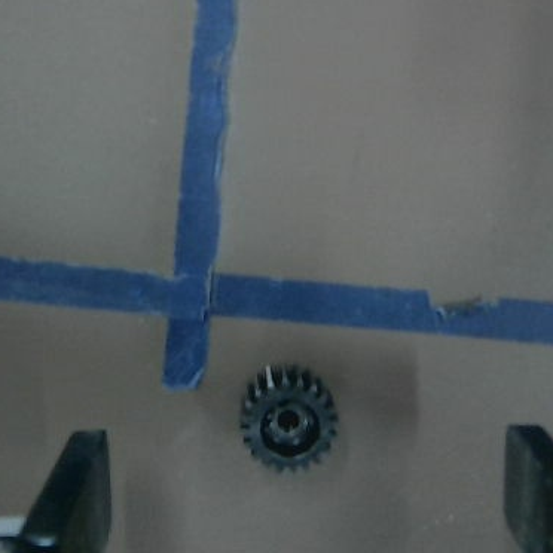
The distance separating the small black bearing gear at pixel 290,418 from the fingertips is 0.7 centimeters.
